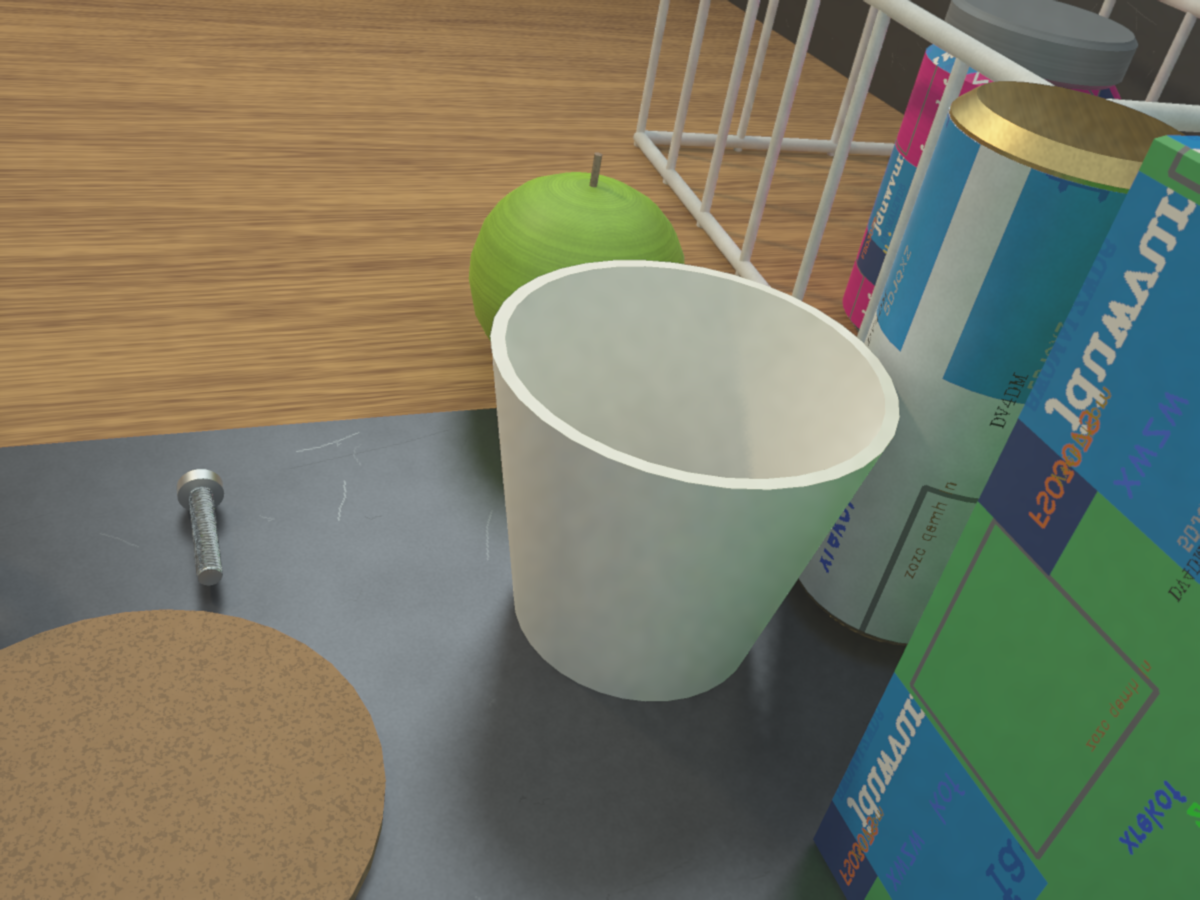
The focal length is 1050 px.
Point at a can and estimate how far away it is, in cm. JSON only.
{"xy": [973, 327], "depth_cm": 22.0}
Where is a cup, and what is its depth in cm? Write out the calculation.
Position in the image: (687, 398)
Endpoints: (523, 630), (756, 283)
Apparent span = sqrt((756 - 523)**2 + (630 - 283)**2) = 418 px
Real span ~ 10.3 cm
Depth = focal length * real span / apparent span = 1050 * 10.3 / 418 = 25.9 cm
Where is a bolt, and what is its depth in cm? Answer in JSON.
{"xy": [201, 507], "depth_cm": 26.4}
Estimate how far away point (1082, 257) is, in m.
0.206
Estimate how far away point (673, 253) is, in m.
0.326
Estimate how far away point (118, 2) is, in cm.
59.1
